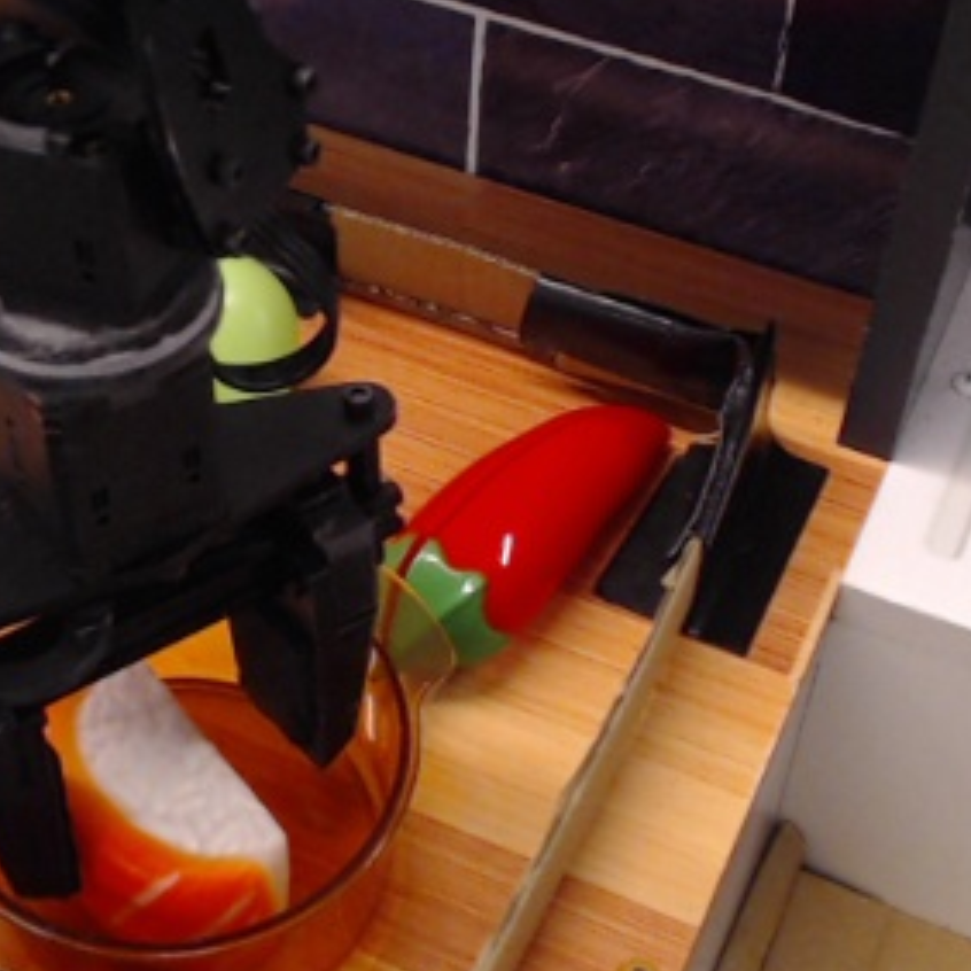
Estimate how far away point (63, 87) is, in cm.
28.7
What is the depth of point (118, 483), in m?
0.31
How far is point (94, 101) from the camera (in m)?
0.28
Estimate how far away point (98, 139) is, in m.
0.28
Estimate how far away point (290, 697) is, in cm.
37.7
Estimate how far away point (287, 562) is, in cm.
35.3
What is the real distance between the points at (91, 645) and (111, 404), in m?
0.05
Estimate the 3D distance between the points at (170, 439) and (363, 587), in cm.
5.6
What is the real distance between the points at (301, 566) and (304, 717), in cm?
3.9
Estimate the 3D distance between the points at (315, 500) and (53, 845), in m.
0.07
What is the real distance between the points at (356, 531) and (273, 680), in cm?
4.5
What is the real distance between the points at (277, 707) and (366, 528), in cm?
5.2
